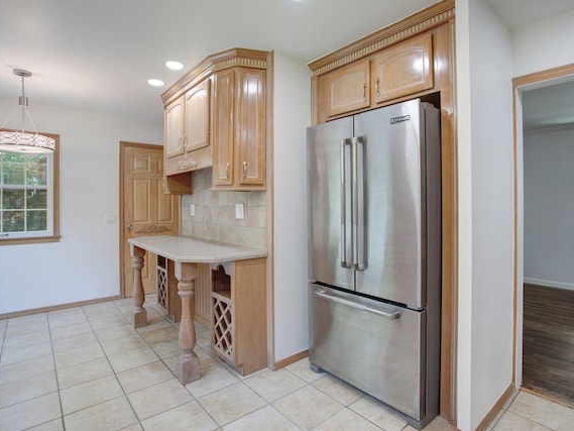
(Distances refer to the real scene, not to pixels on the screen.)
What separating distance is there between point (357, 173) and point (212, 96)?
4.57 feet

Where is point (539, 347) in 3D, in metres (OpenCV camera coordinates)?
(2.26, 1.18, 2.74)

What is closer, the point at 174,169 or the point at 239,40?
the point at 239,40

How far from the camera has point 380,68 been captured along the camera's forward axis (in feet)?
6.87

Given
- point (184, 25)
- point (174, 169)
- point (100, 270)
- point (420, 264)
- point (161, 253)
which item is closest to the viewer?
point (420, 264)

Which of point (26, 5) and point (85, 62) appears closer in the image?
point (26, 5)

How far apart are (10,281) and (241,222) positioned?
9.52ft

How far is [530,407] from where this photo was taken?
1.94 metres

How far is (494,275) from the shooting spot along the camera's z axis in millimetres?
1882

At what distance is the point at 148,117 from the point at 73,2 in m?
2.56

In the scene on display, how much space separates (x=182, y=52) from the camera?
249 centimetres

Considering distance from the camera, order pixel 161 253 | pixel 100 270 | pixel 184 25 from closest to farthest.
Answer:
pixel 184 25, pixel 161 253, pixel 100 270

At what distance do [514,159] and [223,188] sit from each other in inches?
82.5

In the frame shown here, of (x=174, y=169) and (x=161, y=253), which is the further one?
(x=174, y=169)

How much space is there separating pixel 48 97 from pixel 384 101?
3.63 metres

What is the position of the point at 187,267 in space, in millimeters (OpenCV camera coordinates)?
(-711, 376, 2295)

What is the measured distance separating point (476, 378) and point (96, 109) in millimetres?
4686

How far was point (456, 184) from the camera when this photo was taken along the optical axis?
1.74 metres

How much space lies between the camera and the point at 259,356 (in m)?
2.46

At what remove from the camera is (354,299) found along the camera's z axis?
2.07 metres

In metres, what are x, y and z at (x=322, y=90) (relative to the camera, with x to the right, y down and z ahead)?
(0.29, -1.00, 2.53)

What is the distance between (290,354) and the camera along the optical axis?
2.54m

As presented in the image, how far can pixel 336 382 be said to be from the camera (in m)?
2.28
